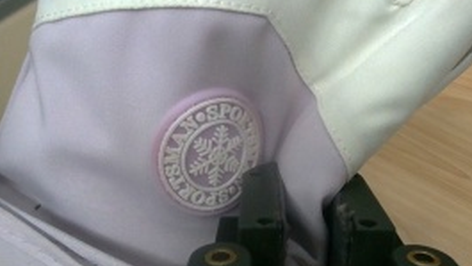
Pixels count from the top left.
**Question:** Before I pick it up, is the round snowflake badge wider than 0.88 cm? Return a boolean.
**Answer:** True

